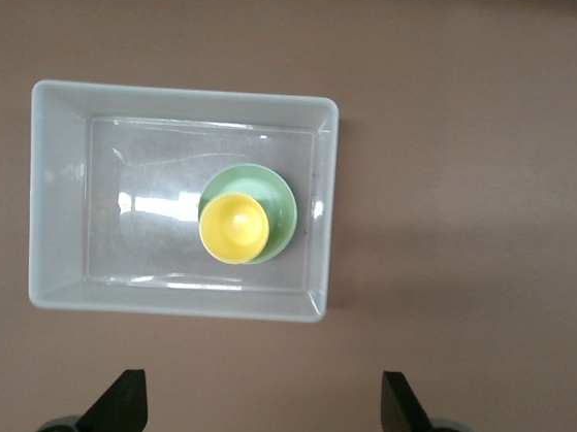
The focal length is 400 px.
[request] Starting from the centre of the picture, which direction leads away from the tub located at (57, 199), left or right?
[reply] Right.
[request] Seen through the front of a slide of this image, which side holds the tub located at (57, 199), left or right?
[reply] Left.
